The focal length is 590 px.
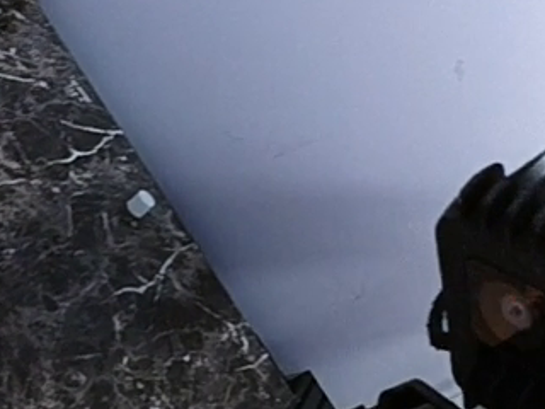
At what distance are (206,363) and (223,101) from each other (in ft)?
1.167

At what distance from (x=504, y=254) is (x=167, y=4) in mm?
775

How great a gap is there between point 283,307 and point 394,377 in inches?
7.15

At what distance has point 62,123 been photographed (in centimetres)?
63.3

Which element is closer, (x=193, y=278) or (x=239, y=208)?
(x=193, y=278)

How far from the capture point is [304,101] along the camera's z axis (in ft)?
2.461

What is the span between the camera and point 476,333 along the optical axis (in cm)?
10.7

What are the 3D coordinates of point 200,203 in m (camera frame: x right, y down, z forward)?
(-0.101, -0.001, 0.811)

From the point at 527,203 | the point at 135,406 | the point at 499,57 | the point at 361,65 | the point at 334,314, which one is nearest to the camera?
the point at 527,203

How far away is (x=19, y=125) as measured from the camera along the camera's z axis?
1.841ft

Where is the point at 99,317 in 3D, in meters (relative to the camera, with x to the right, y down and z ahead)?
(-0.154, 0.102, 0.502)

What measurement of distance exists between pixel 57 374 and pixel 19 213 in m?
0.155

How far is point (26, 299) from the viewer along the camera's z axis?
44.1 cm

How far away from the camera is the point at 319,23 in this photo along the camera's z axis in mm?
729

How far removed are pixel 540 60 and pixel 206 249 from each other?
511 millimetres

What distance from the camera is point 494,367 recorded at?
0.106m

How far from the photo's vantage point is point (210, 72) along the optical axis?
782mm

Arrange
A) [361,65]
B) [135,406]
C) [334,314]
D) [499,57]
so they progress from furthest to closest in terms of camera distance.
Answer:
[334,314]
[361,65]
[499,57]
[135,406]

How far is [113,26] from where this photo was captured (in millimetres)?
815

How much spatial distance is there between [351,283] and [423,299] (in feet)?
0.318

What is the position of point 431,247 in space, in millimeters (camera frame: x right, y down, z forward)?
(203, 53, 727)

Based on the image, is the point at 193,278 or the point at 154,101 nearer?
the point at 193,278
